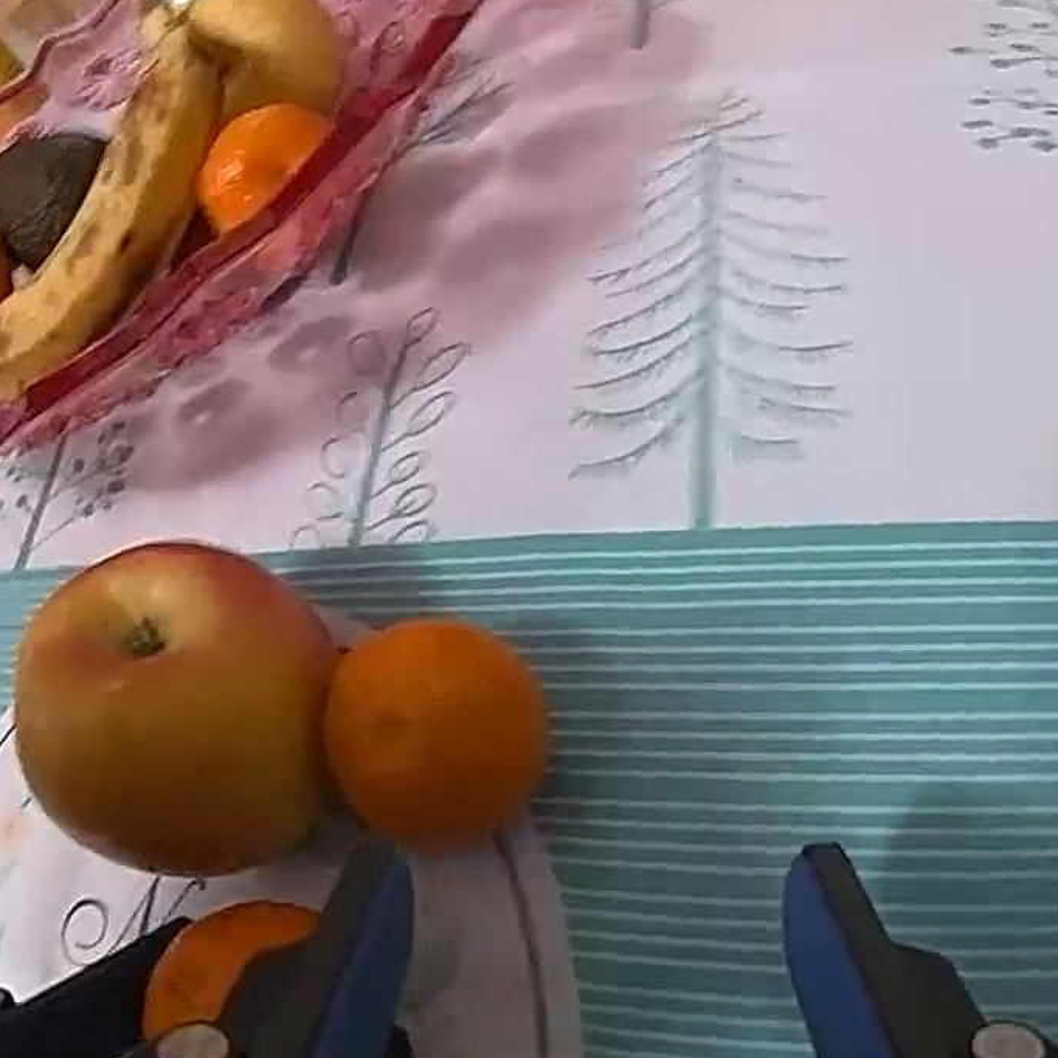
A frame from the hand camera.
### Planning a pinch grasp on the round orange near column 433, row 715: how wide is it, in centimeters? Digits only.
3.8

### which one closer to camera, the banana near column 140, row 205 or the red-yellow apple?
red-yellow apple

